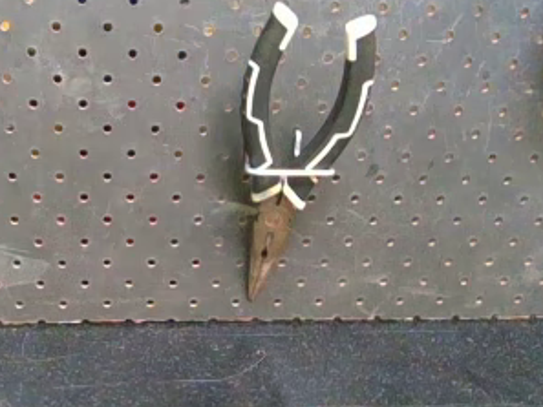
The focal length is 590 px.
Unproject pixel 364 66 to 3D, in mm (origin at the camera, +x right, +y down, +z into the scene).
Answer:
(39, -61, 283)

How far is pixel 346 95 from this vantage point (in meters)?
0.288

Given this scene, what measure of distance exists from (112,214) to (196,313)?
8.1cm

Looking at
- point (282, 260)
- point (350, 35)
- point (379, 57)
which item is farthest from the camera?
point (282, 260)

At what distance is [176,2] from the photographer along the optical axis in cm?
30.2

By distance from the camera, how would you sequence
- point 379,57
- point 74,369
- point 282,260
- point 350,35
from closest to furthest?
point 350,35, point 74,369, point 379,57, point 282,260

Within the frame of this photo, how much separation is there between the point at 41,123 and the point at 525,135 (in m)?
0.271

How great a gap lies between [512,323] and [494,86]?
152 mm

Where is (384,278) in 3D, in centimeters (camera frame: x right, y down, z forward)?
(6.6, 4.6, 38.2)

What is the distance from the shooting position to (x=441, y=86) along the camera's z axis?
1.157 ft

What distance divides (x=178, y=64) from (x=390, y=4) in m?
0.114

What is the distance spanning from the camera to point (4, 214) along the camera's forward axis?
307 mm

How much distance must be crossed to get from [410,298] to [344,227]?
0.220 ft

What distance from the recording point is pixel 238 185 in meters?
0.339

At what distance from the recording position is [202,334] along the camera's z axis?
1.145 ft

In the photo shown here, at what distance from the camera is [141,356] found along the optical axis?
0.323 m

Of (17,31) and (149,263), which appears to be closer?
(17,31)

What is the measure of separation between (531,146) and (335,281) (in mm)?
132

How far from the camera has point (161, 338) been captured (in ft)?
1.112

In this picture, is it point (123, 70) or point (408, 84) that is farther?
point (408, 84)

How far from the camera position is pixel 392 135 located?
1.162 feet

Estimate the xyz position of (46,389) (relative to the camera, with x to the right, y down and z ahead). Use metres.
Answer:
(-0.115, 0.097, 0.287)
